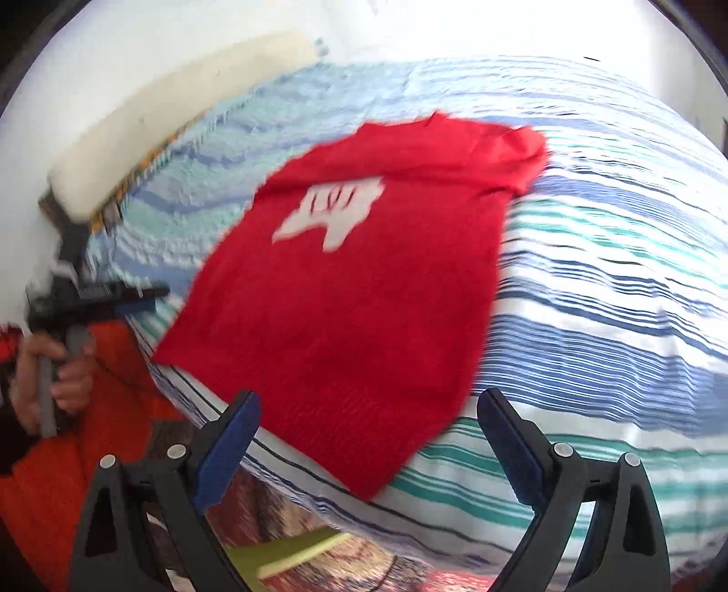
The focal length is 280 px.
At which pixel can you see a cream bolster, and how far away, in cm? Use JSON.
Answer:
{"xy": [173, 119], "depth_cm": 79.6}

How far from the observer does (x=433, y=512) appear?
0.111m

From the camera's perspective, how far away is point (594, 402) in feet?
0.379

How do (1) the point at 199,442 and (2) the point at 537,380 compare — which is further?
(2) the point at 537,380

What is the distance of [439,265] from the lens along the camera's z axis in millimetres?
211

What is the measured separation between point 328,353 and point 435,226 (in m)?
0.146

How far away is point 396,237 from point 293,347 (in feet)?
0.432

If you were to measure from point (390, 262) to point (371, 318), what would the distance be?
0.057 m

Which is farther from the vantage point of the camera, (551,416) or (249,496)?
(249,496)

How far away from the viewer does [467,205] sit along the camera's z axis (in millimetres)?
247

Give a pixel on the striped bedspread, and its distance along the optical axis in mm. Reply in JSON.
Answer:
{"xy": [592, 296], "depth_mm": 155}

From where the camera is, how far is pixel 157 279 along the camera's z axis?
0.406 metres

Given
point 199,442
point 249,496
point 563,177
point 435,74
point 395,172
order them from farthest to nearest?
point 435,74 > point 249,496 > point 395,172 > point 563,177 > point 199,442

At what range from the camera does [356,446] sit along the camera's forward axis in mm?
145

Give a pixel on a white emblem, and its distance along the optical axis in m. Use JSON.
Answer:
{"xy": [332, 214], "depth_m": 0.310}

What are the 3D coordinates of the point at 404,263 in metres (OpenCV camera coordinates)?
(0.032, -0.038, 0.223)

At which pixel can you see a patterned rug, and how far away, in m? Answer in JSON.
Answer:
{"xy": [292, 521], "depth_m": 0.502}

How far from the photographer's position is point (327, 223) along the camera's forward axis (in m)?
0.302

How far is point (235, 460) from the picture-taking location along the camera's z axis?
7.8cm

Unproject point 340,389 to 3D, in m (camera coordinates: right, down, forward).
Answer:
(-0.016, 0.050, 0.173)

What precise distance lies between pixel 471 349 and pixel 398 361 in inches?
1.80

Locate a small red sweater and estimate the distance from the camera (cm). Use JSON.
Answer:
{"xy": [364, 292], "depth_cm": 22.0}
